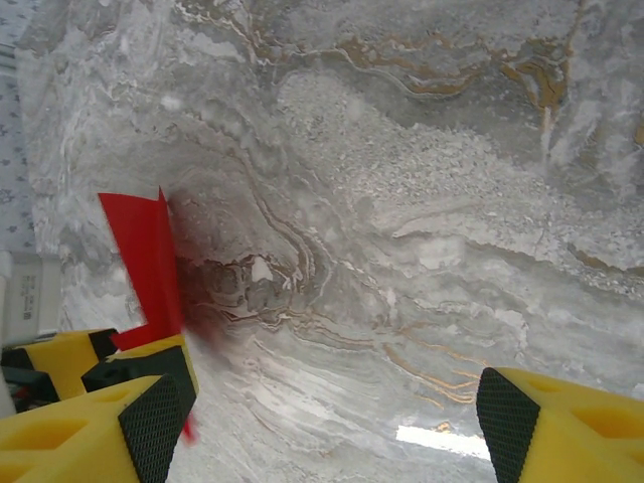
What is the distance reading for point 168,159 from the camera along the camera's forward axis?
349 millimetres

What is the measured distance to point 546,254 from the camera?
163 mm

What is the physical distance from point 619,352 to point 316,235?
0.518 feet

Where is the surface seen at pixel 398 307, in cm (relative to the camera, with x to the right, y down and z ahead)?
(4.0, 3.5, 21.0)

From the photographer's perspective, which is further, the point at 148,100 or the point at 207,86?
the point at 148,100

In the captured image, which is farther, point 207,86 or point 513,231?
point 207,86

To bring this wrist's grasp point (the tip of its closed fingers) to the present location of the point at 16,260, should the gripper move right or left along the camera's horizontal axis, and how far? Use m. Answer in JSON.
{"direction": "left", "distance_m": 0.139}

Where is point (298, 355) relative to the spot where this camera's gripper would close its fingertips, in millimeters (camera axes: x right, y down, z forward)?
(-18, 40, 166)

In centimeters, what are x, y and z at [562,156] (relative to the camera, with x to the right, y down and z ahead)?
(9.7, -3.5, 15.8)

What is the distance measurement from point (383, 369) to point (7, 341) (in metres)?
0.181

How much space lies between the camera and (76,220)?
49.9 centimetres

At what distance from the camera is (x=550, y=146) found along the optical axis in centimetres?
16.0

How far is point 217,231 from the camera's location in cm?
30.8

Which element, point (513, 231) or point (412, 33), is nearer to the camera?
point (513, 231)

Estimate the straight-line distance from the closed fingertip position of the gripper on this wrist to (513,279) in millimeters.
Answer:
116

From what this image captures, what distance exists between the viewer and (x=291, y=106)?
251 millimetres

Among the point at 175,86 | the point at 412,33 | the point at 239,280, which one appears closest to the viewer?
the point at 412,33

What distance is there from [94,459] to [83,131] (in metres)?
0.509

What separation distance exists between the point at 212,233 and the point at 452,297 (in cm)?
19.6

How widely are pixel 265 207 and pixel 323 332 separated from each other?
9.4 centimetres

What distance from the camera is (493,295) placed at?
0.585ft

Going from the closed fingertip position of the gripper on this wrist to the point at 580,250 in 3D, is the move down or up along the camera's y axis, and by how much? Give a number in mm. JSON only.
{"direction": "up", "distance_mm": 32}

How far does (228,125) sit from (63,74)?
0.359m

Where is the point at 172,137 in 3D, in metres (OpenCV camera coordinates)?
(-0.132, -0.092, 0.342)

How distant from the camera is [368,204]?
0.717ft

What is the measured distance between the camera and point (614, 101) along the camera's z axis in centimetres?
14.6

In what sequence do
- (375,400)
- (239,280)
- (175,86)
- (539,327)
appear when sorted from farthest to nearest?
(175,86), (239,280), (375,400), (539,327)
